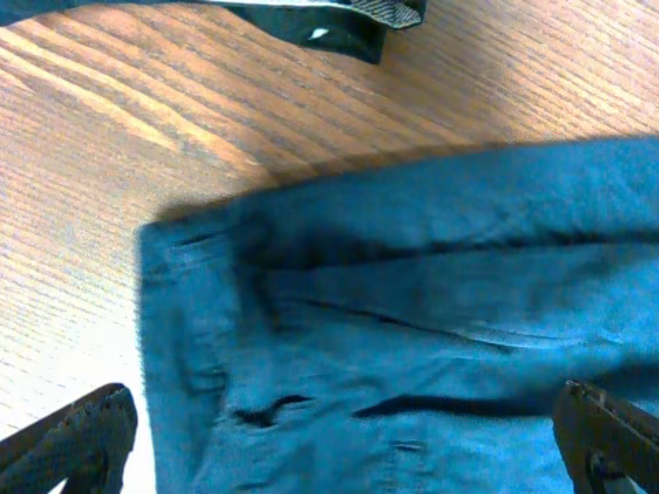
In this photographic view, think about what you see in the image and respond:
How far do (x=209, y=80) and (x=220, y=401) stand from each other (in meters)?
0.164

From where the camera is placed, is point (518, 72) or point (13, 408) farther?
point (518, 72)

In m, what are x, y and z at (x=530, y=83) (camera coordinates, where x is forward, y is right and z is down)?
(0.250, 0.115, -0.094)

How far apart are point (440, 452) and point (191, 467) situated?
12.9cm

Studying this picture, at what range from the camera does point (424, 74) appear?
243 millimetres

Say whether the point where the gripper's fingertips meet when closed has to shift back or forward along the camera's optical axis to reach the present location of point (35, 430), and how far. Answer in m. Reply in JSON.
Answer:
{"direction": "back", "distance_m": 0.022}

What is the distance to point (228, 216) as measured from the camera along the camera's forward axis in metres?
0.230

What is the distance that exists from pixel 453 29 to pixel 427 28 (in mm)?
15

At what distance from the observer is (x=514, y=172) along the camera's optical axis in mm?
246

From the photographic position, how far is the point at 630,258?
249 millimetres

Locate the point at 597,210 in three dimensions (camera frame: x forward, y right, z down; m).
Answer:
(0.251, 0.155, -0.021)

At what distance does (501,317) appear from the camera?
0.238 meters

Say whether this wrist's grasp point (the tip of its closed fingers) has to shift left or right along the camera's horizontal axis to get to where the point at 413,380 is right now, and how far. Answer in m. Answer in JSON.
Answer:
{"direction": "right", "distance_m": 0.042}

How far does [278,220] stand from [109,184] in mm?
85

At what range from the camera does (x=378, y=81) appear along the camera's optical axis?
24.1 centimetres

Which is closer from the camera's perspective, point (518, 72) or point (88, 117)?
point (88, 117)

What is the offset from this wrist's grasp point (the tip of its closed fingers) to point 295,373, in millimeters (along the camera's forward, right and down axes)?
(133, -20, 31)

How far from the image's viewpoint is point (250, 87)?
0.766ft

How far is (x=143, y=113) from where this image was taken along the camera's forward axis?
22.8cm

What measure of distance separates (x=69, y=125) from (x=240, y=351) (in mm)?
141

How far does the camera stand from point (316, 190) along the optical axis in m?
0.235

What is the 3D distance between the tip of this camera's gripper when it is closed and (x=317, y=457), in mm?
156

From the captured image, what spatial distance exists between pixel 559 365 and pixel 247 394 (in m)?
0.171

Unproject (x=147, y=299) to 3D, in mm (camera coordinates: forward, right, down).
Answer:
(225, -90, 26)

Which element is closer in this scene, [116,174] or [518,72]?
[116,174]
